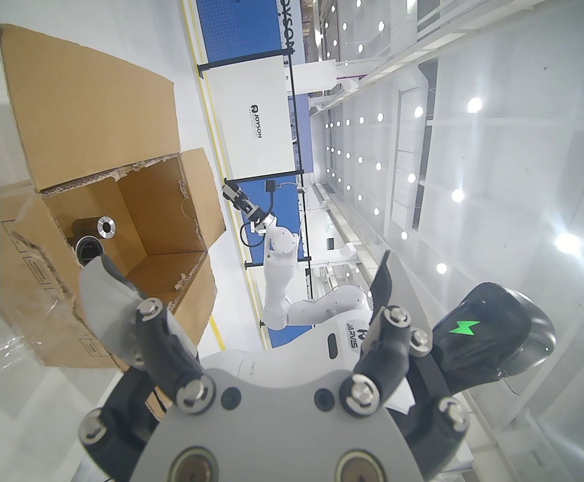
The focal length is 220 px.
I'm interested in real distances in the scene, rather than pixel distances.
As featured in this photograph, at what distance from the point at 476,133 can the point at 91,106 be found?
5.904 metres

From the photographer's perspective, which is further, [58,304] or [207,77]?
[207,77]

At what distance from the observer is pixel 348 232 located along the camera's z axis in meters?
8.004

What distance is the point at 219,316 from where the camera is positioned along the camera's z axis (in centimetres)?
251.3

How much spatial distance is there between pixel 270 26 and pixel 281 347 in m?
3.161

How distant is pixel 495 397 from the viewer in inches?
157.47

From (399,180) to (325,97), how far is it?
3.944 meters

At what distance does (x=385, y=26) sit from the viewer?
199.59 inches

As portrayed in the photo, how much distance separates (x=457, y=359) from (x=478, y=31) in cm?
610.9

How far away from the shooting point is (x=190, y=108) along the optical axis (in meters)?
2.272

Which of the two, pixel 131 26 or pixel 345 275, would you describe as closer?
pixel 131 26

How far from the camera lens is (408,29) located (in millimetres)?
4326

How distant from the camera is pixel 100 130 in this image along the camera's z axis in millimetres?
221

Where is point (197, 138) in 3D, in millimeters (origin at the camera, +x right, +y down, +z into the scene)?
(-908, -1178, 2402)

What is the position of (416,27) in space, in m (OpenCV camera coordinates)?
(2.856, -4.534, 4.141)

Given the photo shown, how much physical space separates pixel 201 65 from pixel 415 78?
5335 mm

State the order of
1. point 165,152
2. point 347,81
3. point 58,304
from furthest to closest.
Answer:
point 347,81
point 165,152
point 58,304

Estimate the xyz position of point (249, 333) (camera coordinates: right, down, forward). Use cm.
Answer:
(-51.2, 153.4, 377.4)

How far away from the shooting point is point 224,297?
2766 mm

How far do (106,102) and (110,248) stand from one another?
292 millimetres

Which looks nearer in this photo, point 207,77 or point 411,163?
point 207,77

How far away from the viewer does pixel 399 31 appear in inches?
177.90

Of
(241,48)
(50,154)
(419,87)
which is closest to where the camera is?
(50,154)
